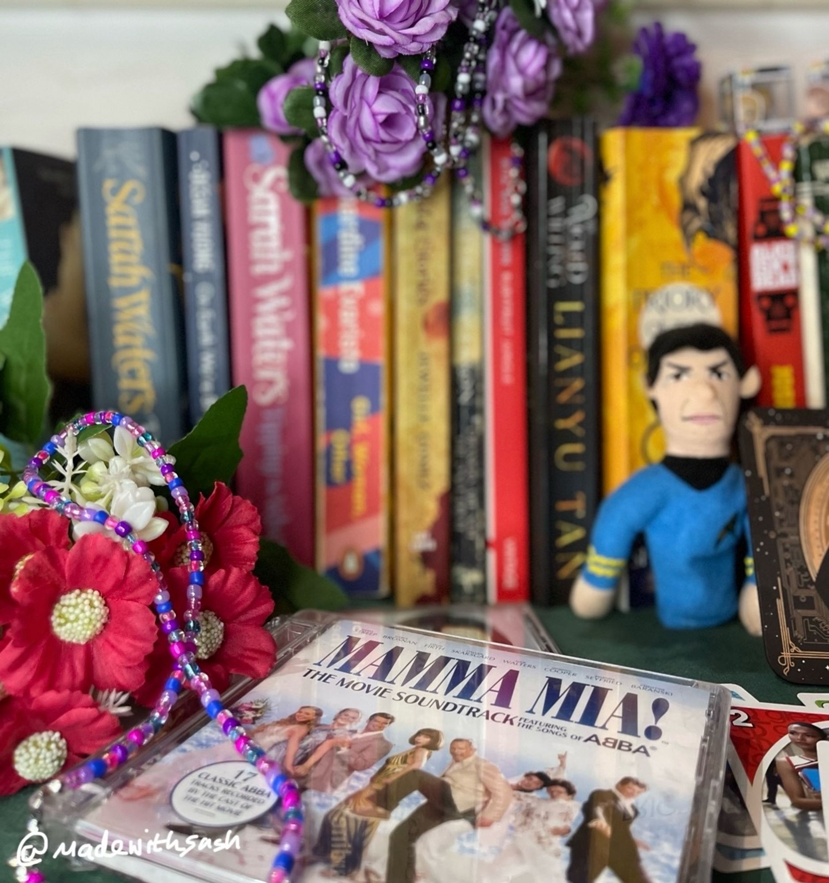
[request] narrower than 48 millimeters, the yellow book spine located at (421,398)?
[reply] Yes
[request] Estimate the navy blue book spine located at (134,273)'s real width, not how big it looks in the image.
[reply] 36 millimeters
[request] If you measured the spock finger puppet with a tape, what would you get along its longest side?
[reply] 112 millimeters
